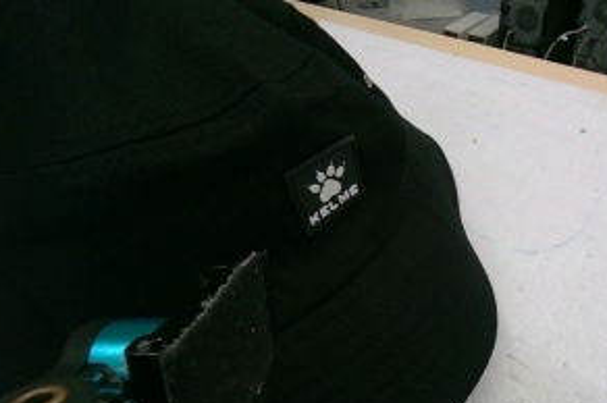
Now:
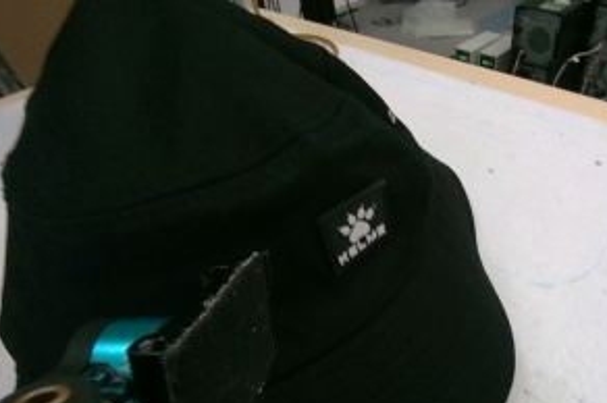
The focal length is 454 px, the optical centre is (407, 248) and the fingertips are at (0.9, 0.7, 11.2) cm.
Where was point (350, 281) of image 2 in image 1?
[322, 242]
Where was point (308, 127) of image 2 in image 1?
[271, 78]
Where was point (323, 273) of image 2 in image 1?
[294, 233]
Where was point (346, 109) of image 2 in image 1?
[312, 63]
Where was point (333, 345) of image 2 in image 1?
[307, 309]
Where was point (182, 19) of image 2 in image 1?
out of view
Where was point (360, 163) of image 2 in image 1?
[327, 117]
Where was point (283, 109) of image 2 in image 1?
[244, 59]
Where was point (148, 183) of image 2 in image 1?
[99, 134]
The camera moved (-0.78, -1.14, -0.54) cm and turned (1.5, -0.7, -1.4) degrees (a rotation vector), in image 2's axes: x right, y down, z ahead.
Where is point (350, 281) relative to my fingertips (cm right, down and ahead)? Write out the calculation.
Match in image 1: (322, 242)
Lens distortion: small
Without the rotation = (322, 242) rotated by (-1.5, 0.7, 1.4) degrees = (328, 252)
Parallax in y = 252 - 281 = -29 px
Pixels from centre = 252 - 248 = 4 px
Depth = (focal length · move down - pixels from centre · move ahead) / parallax = (454 · (-1.14) - 4 · (-0.54)) / (-29) = (-517.56 - (-2.16)) / (-29) = -515.4 / (-29) = 17.8 cm
Right of the camera = (x - centre x) · depth / focal length = (350 - 407) · 17.8 / 454 = -2.2 cm
Down from the camera = (y - centre y) · depth / focal length = (281 - 248) · 17.8 / 454 = 1.3 cm
Offset = (right, down, depth) - fingertips = (-2.2, 1.3, 17.8) - (0.9, 0.7, 11.2) = (-3.1, 0.6, 6.6) cm
Would closing now pinch that exact spot? no
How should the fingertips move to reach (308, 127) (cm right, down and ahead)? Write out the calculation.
Match in image 1: (271, 78)
Lens distortion: small
Without the rotation = (271, 78) rotated by (-1.5, 0.7, 1.4) degrees = (282, 89)
Parallax in y = 89 - 127 = -38 px
Pixels from centre = 89 - 248 = -159 px
Depth = (focal length · move down - pixels from centre · move ahead) / parallax = (454 · (-1.14) - (-159) · (-0.54)) / (-38) = (-517.56 - 85.86) / (-38) = -603.42 / (-38) = 15.9 cm
Right of the camera = (x - centre x) · depth / focal length = (308 - 407) · 15.9 / 454 = -3.5 cm
Down from the camera = (y - centre y) · depth / focal length = (127 - 248) · 15.9 / 454 = -4.2 cm
Offset = (right, down, depth) - fingertips = (-3.5, -4.2, 15.9) - (0.9, 0.7, 11.2) = (-4.4, -4.9, 4.7) cm
Would closing now pinch that exact spot? no
